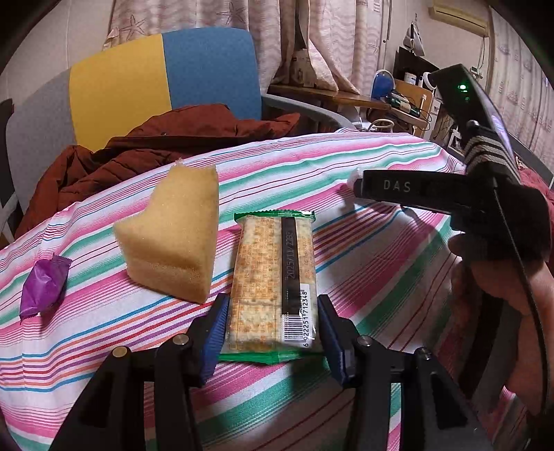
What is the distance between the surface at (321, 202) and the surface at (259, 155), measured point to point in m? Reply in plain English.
The surface at (321, 202) and the surface at (259, 155) are 0.117 meters apart.
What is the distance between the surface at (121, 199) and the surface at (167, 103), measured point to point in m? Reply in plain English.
The surface at (121, 199) and the surface at (167, 103) are 0.606 meters apart.
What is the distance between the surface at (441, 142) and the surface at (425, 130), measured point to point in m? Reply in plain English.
The surface at (441, 142) and the surface at (425, 130) are 0.635 meters apart.
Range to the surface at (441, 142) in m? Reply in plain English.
From the viewpoint of this photo, the surface at (441, 142) is 1.679 meters away.
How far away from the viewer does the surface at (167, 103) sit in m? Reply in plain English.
The camera's distance to the surface at (167, 103) comes out to 0.563 meters.
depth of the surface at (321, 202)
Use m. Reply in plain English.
The camera's distance to the surface at (321, 202) comes out to 0.197 meters.
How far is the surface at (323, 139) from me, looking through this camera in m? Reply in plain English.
The camera sees the surface at (323, 139) at a depth of 0.320 meters.
